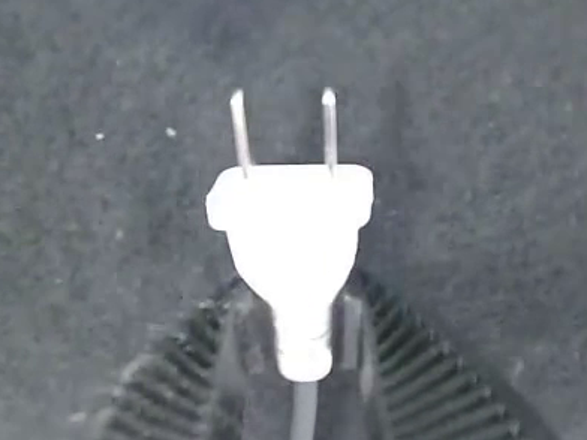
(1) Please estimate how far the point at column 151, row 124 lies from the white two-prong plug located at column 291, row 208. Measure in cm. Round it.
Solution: Just about 3 cm.
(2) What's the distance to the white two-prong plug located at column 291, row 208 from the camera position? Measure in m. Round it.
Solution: Its depth is about 0.11 m.
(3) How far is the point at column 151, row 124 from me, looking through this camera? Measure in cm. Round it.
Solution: Close to 12 cm.
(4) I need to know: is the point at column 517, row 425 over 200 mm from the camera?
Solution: no
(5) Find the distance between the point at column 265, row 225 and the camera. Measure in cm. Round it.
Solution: Maybe 11 cm.
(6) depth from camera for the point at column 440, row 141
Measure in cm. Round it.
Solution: Close to 12 cm.
